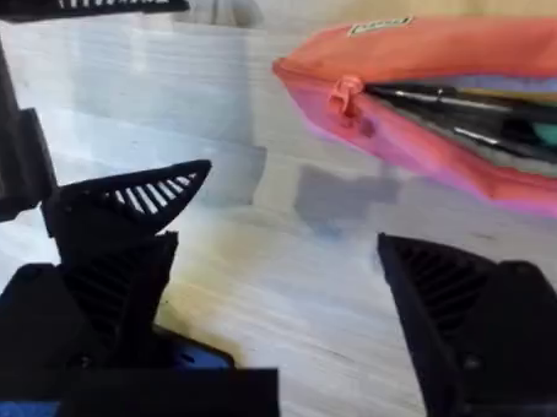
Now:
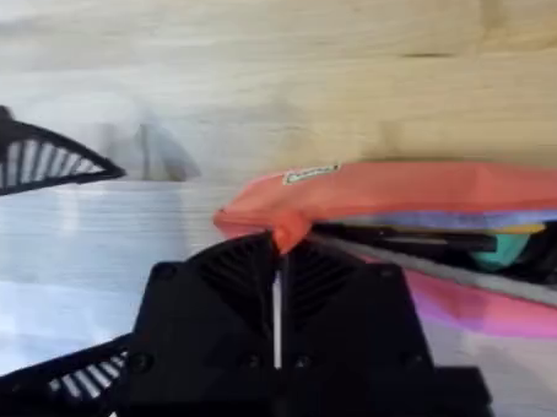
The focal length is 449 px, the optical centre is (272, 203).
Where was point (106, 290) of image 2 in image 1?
[170, 130]
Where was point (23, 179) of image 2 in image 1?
[96, 1]
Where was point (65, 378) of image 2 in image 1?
[128, 190]
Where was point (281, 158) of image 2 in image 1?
[352, 9]
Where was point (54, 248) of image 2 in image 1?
[126, 86]
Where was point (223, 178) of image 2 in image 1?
[290, 27]
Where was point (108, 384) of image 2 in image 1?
[166, 202]
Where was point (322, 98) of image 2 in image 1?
out of view
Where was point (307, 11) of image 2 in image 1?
out of view
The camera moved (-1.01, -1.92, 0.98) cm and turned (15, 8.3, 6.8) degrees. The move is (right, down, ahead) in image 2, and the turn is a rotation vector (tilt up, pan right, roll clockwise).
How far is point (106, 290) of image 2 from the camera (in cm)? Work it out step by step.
Same point in image 1: (170, 130)
Lens distortion: small
With the camera's turn undone = (170, 130) rotated by (-15, -8.3, -6.8) degrees = (98, 265)
Disparity in y = 265 − 290 = -25 px
Pixels from centre = 265 − 203 = 62 px
Depth = (focal length × move down − pixels from centre × move ahead) ÷ disparity = (449 × (-1.92) − 62 × 0.98) ÷ (-25) = (-862.08 − 60.76) ÷ (-25) = -922.84 ÷ (-25) = 36.9 cm
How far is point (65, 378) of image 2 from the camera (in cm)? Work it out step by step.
Same point in image 1: (128, 190)
Lens distortion: small
With the camera's turn undone = (128, 190) rotated by (-15, -8.3, -6.8) degrees = (52, 336)
Disparity in y = 336 − 378 = -42 px
Pixels from centre = 336 − 203 = 133 px
Depth = (focal length × move down − pixels from centre × move ahead) ÷ disparity = (449 × (-1.92) − 133 × 0.98) ÷ (-42) = (-862.08 − 130.34) ÷ (-42) = -992.42 ÷ (-42) = 23.6 cm
